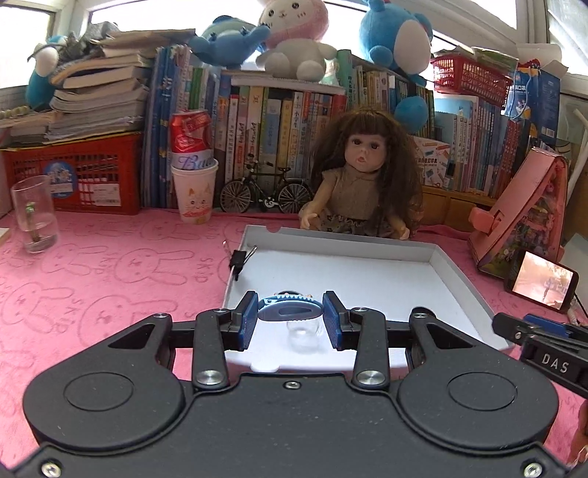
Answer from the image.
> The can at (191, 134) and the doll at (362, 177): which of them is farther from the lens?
doll
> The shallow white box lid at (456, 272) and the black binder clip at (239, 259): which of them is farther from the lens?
shallow white box lid
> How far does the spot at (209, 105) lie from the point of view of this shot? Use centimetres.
43
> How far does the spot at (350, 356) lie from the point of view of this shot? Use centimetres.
23
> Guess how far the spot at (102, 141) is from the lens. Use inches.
15
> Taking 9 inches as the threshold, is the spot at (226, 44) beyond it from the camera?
yes
